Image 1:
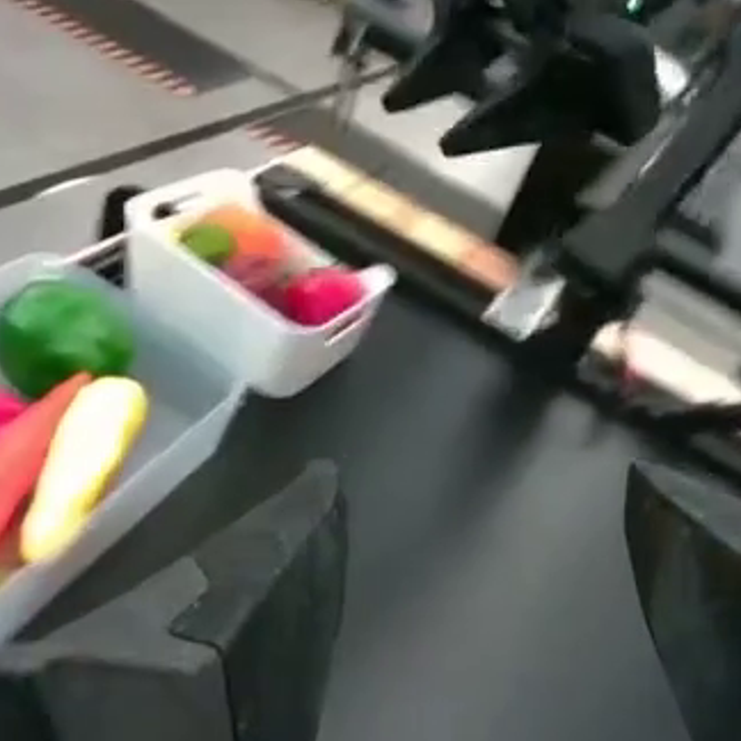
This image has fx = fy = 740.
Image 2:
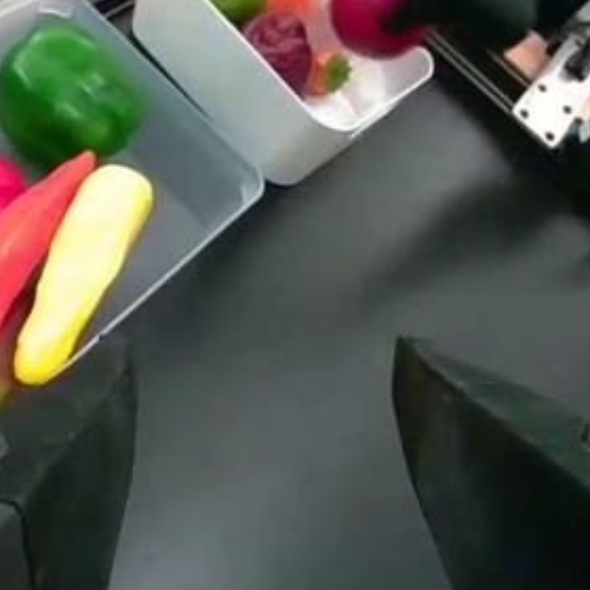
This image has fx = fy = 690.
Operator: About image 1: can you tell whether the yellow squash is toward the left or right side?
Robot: left
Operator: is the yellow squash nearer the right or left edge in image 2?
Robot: left
